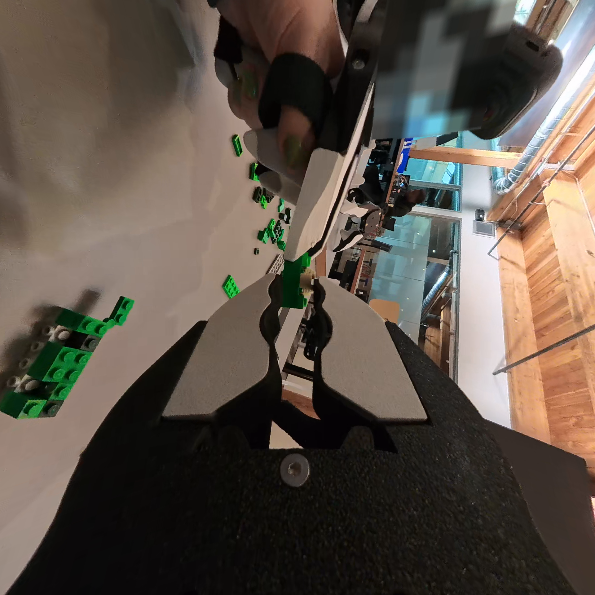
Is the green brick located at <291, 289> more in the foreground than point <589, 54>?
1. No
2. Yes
2
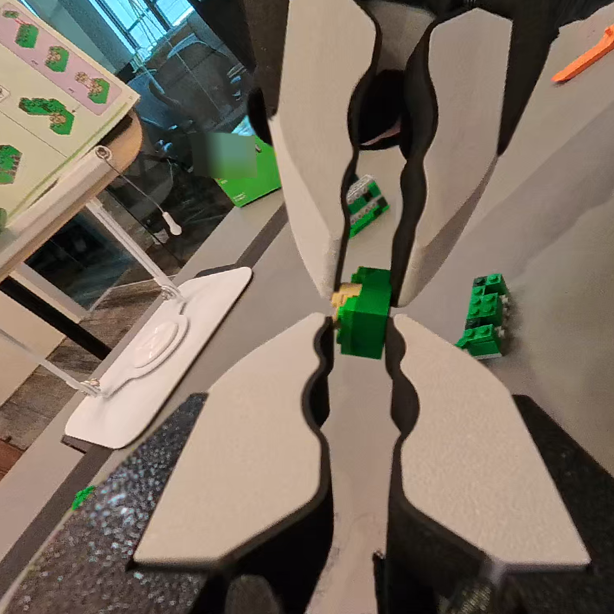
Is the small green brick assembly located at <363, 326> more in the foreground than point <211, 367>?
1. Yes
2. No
1
